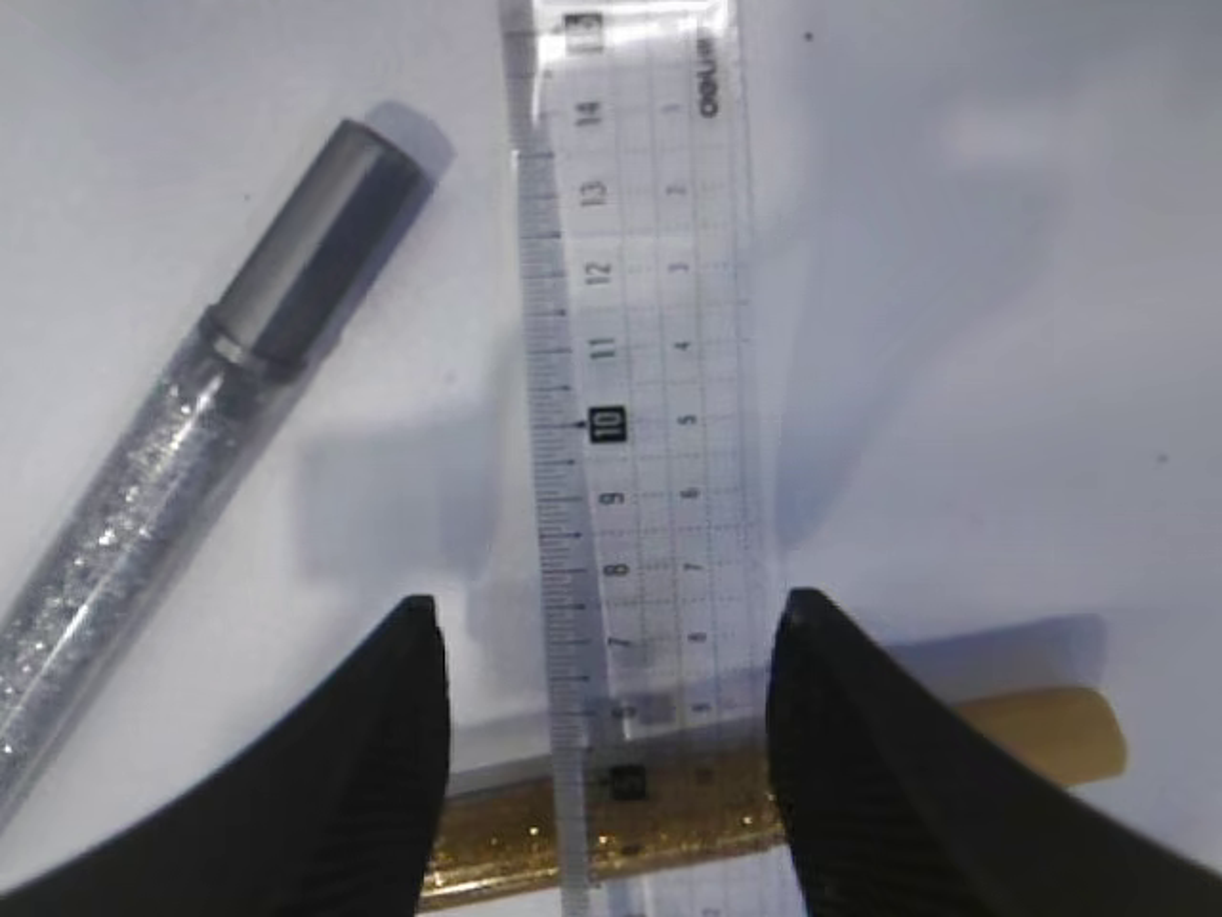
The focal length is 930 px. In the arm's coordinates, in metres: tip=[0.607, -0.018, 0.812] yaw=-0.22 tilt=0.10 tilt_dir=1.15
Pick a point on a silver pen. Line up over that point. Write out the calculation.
Silver pen: pixel (193, 461)
Where the gripper would land: (602, 565)
Gap right in the picture ~ -0.051 m
Gap up in the picture ~ 0.019 m
Picture right, in the arm's axes = (cos(yaw), sin(yaw)) = (cos(-0.22), sin(-0.22)) = (0.976, -0.218)
Picture up, in the arm's axes = (-sin(yaw), cos(yaw)) = (0.218, 0.976)
Move = gap right * picture right + gap up * picture up = -0.051 * (0.976, -0.218) + 0.019 * (0.218, 0.976) = (-0.046, 0.030) m
Target = tip + move = (0.607, -0.018) + (-0.046, 0.030) = (0.561, 0.012) m
Length of the move = sqrt((-0.046)**2 + 0.030**2) = 0.055 m
Lined up before the move (within 0.02 m)? 0.055 >= 0.02, so no
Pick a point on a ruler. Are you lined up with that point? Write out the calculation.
Ruler: pixel (640, 383)
Where the gripper would land: (602, 565)
Gap right in the picture ~ 0.005 m
Gap up in the picture ~ 0.026 m
Picture right, in the arm's axes = (cos(yaw), sin(yaw)) = (cos(-0.22), sin(-0.22)) = (0.976, -0.218)
Picture up, in the arm's axes = (-sin(yaw), cos(yaw)) = (0.218, 0.976)
Move = gap right * picture right + gap up * picture up = 0.005 * (0.976, -0.218) + 0.026 * (0.218, 0.976) = (0.011, 0.024) m
Target = tip + move = (0.607, -0.018) + (0.011, 0.024) = (0.618, 0.006) m
Length of the move = sqrt(0.011**2 + 0.024**2) = 0.026 m
Lined up (within 0.02 m)? 0.026 >= 0.02, so no
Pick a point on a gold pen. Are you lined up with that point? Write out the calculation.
Gold pen: pixel (716, 810)
Where the gripper would land: (602, 565)
Gap right in the picture ~ 0.015 m
Gap up in the picture ~ -0.032 m
Picture right, in the arm's axes = (cos(yaw), sin(yaw)) = (cos(-0.22), sin(-0.22)) = (0.976, -0.218)
Picture up, in the arm's axes = (-sin(yaw), cos(yaw)) = (0.218, 0.976)
Move = gap right * picture right + gap up * picture up = 0.015 * (0.976, -0.218) + (-0.032) * (0.218, 0.976) = (0.008, -0.035) m
Target = tip + move = (0.607, -0.018) + (0.008, -0.035) = (0.615, -0.053) m
Length of the move = sqrt(0.008**2 + (-0.035)**2) = 0.036 m
Lined up (within 0.02 m)? 0.036 >= 0.02, so no
